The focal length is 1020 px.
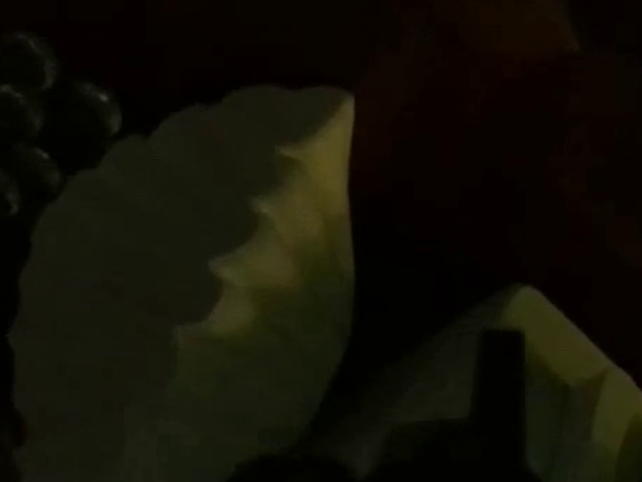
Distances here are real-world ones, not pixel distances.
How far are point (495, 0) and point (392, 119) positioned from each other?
2.37 inches

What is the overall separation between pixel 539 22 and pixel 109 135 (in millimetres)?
145

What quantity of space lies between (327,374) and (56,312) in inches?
3.63

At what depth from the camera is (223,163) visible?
0.273m

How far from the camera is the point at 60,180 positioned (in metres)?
0.338

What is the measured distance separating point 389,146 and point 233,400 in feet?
0.276

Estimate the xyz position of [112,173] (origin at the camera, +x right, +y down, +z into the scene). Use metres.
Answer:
(-0.056, -0.018, 0.301)

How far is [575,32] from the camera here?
246 millimetres

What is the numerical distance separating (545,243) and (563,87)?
0.164 feet

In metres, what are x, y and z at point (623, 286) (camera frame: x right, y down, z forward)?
(0.086, 0.013, 0.283)

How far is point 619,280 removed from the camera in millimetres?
283

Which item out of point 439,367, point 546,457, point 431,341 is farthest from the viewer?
point 431,341

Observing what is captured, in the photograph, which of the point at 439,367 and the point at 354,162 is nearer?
the point at 439,367

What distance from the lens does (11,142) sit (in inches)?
13.47

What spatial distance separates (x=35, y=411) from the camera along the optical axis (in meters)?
0.342

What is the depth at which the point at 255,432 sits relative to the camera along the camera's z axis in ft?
0.868

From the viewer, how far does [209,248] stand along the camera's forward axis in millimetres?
254

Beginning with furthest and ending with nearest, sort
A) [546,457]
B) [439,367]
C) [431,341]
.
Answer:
[431,341] > [439,367] > [546,457]

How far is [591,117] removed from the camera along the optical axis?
257 millimetres

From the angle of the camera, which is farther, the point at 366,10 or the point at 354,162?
the point at 354,162

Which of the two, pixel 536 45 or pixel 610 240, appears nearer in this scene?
pixel 536 45

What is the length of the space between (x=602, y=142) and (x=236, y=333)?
4.13 inches

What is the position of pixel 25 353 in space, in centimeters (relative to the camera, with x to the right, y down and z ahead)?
(-9.0, 3.6, 34.2)
